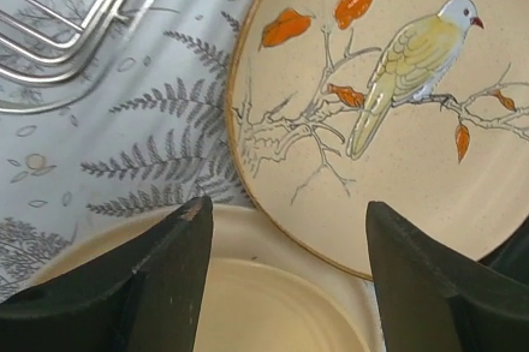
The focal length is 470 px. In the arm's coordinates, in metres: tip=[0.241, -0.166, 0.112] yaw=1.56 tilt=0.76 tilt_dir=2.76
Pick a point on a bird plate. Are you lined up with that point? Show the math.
Bird plate: pixel (406, 71)
Where the gripper would land if lowered vertically: (241, 168)
Error right in the picture ~ 0.092 m
Error up in the picture ~ 0.043 m
Picture right, in the arm's axes = (cos(yaw), sin(yaw)) = (cos(1.56), sin(1.56)) = (0.011, 1.000)
Picture up, in the arm's axes = (-sin(yaw), cos(yaw)) = (-1.000, 0.011)
Move = error right * picture right + error up * picture up = 0.092 * (0.011, 1.000) + 0.043 * (-1.000, 0.011) = (-0.042, 0.092) m
Goal = tip + move = (0.241, -0.166) + (-0.042, 0.092) = (0.199, -0.074) m
Length of the move = sqrt((-0.042)**2 + 0.092**2) = 0.101 m
Lined up (within 0.02 m)? 0.101 >= 0.02, so no
